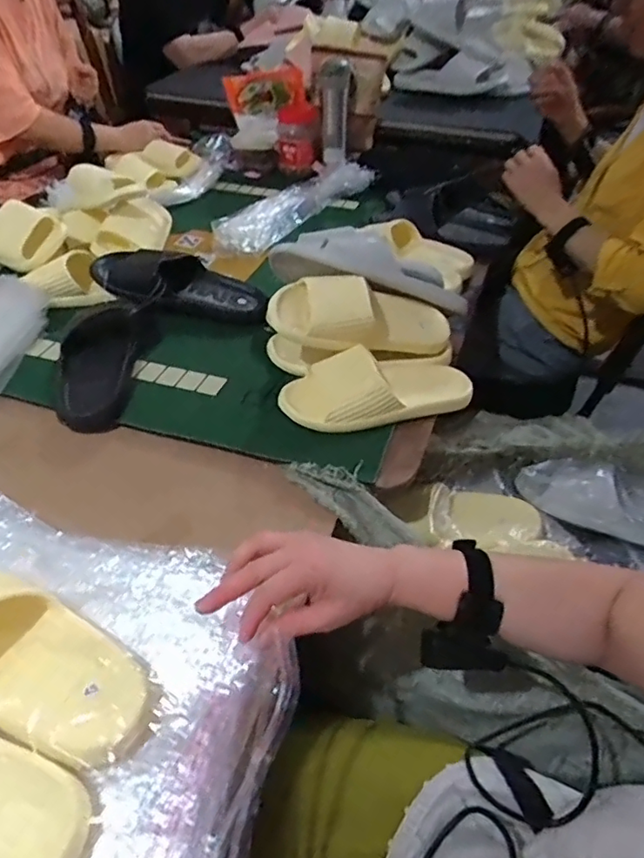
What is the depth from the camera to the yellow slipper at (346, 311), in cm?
76.2
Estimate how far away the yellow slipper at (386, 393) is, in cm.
72.3
